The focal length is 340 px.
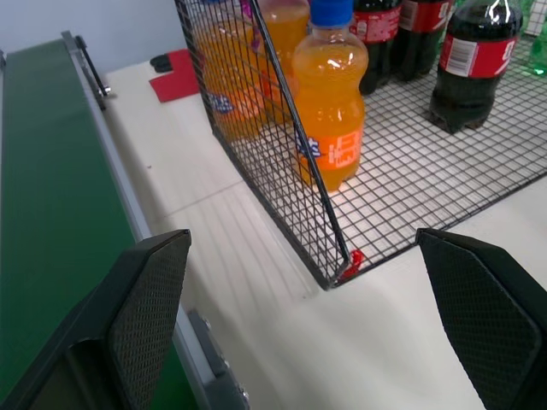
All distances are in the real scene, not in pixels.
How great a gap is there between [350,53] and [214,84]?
14.4 centimetres

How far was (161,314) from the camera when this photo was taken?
0.080 metres

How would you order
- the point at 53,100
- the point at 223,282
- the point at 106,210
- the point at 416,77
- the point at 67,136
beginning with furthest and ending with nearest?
the point at 416,77 → the point at 53,100 → the point at 67,136 → the point at 223,282 → the point at 106,210

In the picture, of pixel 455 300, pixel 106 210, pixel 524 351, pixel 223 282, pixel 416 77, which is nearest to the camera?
pixel 524 351

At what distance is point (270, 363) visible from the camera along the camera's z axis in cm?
22.1

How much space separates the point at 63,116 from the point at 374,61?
337 millimetres

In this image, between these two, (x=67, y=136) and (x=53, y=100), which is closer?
(x=67, y=136)

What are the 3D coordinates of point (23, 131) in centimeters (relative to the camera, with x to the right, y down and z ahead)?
(-24.4, -7.6, 32.3)

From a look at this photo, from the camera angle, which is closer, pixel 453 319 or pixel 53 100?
pixel 453 319

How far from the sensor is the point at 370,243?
0.273 meters

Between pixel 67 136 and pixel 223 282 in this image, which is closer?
pixel 223 282

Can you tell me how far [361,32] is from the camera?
0.356 metres

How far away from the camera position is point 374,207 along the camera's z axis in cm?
29.9

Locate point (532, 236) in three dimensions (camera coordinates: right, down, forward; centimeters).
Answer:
(20.3, 2.2, 25.9)

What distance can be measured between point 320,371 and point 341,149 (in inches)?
6.61

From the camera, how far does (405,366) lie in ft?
0.686

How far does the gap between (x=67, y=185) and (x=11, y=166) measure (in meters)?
0.073

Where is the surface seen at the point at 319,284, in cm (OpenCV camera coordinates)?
(3.5, 5.9, 25.5)

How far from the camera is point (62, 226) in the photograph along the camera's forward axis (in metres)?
0.224

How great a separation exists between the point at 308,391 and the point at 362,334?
0.052m

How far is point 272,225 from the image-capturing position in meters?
0.300

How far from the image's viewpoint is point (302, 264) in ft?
0.882

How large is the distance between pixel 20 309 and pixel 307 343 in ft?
0.567
